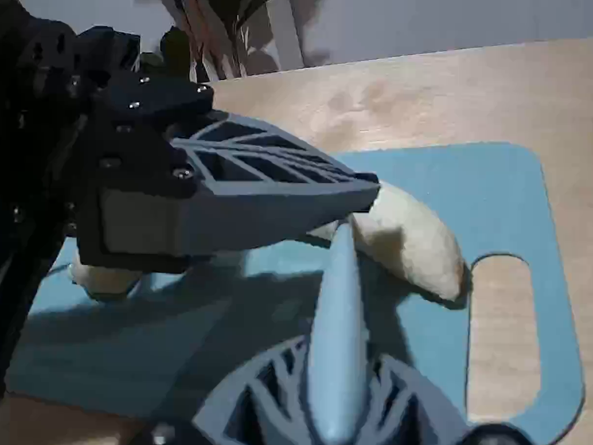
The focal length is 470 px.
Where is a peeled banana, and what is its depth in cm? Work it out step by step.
Position in the image: (411, 252)
Endpoints: (393, 273), (434, 213)
Span in pixels = √((434 - 393)² + (273 - 213)²) = 73 px
True span ≈ 2.6 cm
Distance from the camera = focal length · true span / span in pixels = 470 · 2.6 / 73 = 16.7 cm
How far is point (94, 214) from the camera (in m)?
0.123
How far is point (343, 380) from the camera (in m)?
0.083
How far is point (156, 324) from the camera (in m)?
0.186
